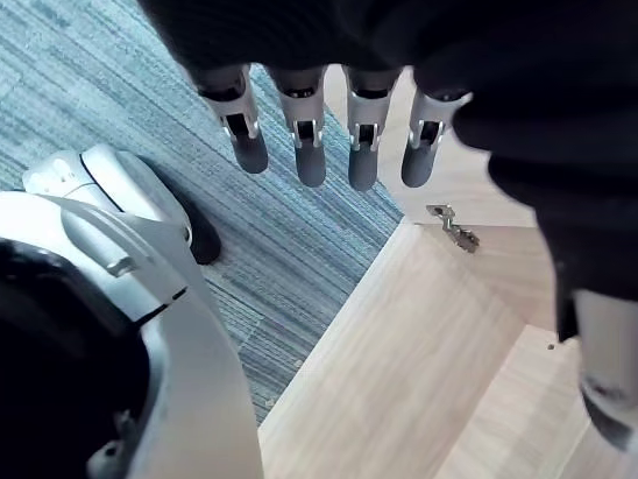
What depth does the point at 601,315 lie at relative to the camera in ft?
0.281

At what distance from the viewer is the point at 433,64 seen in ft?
0.177

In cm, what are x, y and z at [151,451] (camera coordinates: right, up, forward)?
(-5.8, -7.5, 13.0)

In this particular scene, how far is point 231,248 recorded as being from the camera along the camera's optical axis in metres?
0.604

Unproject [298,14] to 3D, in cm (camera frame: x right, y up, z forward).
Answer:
(-0.3, 3.4, 5.6)

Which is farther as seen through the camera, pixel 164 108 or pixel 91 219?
pixel 164 108

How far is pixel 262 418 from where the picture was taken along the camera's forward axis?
2.108 feet

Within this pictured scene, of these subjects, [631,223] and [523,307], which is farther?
[523,307]

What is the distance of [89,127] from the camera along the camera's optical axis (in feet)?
1.760

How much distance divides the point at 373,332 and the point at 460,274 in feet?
0.668

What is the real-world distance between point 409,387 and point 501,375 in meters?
0.200

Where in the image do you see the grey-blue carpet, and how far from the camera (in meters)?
(72, 87), 0.528 meters

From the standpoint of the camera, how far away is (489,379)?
2.287 feet

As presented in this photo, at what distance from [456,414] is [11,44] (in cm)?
92.6

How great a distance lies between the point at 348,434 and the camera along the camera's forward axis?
2.030 feet

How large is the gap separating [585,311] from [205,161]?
572mm

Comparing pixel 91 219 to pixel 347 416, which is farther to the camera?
pixel 347 416

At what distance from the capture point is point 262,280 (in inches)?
24.54
